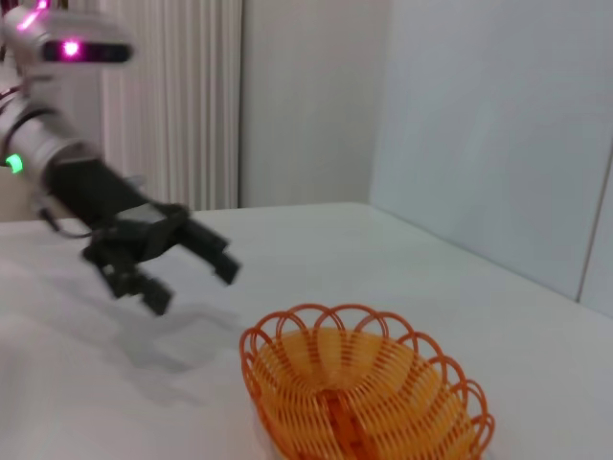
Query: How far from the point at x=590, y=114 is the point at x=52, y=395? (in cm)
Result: About 49.8 centimetres apart.
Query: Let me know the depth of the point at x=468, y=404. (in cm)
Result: Close to 37.7 centimetres.
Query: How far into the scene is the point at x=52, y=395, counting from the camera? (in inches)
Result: Around 14.2 inches.
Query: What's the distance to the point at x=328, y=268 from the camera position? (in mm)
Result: Estimated at 607 millimetres.
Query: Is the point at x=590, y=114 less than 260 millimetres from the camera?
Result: no
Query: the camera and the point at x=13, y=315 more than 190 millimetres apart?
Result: yes
